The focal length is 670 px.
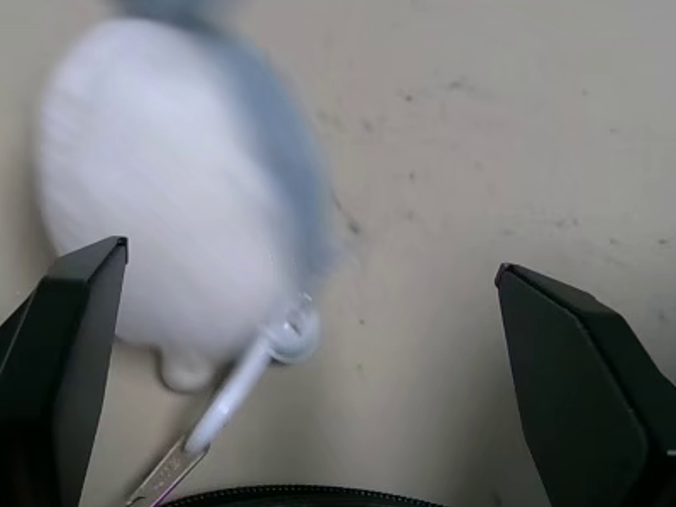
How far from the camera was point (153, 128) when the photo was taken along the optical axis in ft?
0.562

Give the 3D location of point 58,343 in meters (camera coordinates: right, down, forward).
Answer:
(-0.037, 0.012, 0.086)

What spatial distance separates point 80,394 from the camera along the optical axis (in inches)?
3.61

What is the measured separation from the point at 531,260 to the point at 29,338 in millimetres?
219

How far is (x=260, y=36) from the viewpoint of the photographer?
294 millimetres

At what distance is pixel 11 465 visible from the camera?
7.6 centimetres

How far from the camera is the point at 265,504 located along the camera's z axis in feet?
0.577

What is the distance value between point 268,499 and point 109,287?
3.68 inches

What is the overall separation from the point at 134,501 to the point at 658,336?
200 mm

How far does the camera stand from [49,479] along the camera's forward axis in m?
0.080

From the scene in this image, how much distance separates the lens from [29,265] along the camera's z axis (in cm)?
20.9

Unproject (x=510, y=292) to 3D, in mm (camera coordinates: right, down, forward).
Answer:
(31, 7, 128)

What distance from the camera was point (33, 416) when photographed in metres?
0.075

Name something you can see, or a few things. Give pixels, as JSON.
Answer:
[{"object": "white cord", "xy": [232, 401]}, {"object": "small grey-and-white pouch", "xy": [173, 197]}]
